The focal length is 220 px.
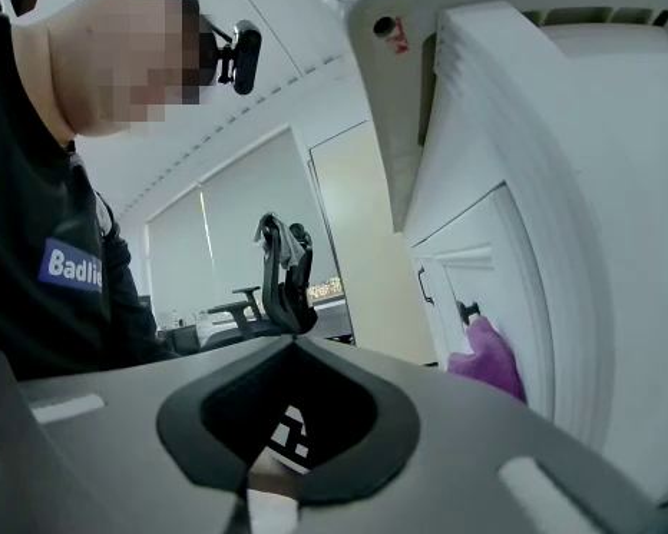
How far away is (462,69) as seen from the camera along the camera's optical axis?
3.38 inches

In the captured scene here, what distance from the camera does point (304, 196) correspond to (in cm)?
231.7

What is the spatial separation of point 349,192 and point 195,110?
2.19 m

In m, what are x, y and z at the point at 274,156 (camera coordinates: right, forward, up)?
(-0.731, 2.415, 1.382)

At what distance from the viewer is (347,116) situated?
1989 millimetres

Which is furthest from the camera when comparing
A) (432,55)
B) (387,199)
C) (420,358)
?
(387,199)

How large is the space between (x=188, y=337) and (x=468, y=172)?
3249mm

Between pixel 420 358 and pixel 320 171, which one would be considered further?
pixel 320 171

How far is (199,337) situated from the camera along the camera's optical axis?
2.67m

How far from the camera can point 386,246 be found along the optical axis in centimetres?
140.5

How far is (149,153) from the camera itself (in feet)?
6.96

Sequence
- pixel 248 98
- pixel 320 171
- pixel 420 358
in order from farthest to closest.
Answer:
pixel 248 98 > pixel 320 171 > pixel 420 358

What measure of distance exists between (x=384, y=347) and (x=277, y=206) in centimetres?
189.1

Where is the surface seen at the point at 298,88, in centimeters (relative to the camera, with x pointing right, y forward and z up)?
(-36.5, 201.8, 211.8)

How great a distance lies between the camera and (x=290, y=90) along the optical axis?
6.703 feet

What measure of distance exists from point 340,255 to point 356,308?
370mm

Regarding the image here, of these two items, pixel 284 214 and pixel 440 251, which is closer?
pixel 440 251

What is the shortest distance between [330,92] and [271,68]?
2.397 feet

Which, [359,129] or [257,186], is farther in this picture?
[257,186]

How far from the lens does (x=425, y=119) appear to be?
17.6 cm

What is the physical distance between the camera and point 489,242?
0.483ft

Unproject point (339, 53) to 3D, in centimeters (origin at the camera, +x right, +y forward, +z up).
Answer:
(14.2, 175.6, 238.5)

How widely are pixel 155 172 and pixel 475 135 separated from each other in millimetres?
4036
